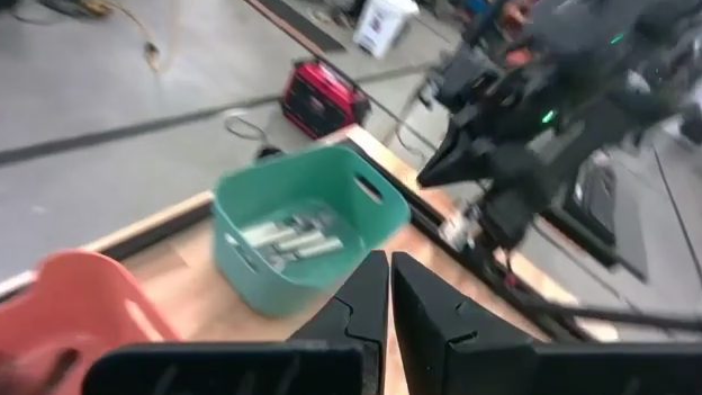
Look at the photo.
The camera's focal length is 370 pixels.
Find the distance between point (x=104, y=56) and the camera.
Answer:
206.3 cm
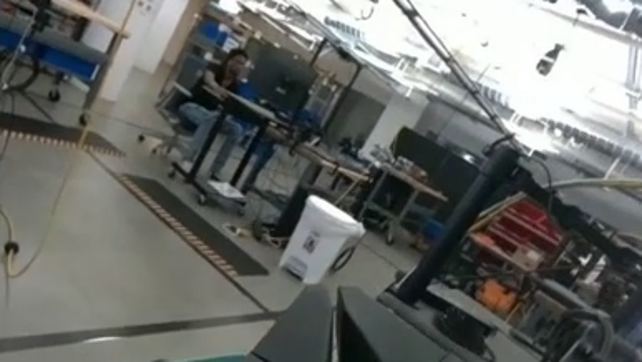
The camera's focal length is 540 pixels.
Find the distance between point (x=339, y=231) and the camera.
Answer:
404.4 cm
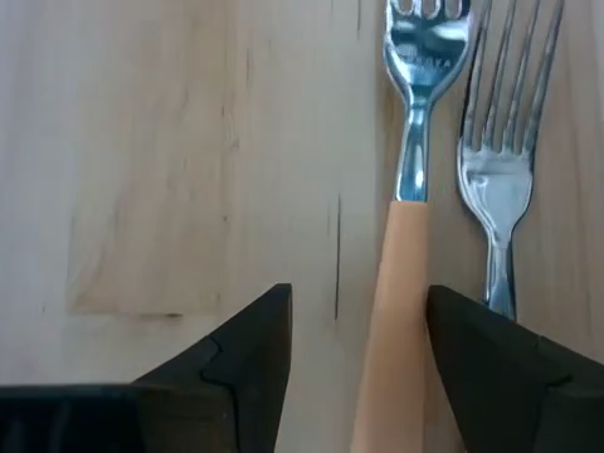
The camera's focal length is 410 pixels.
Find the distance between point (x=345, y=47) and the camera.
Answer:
12.6 cm
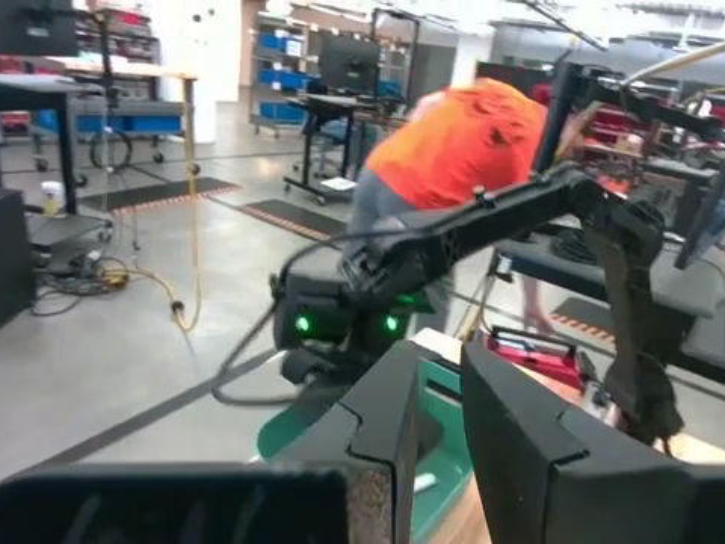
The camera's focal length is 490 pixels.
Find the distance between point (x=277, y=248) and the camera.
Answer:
358.9 cm
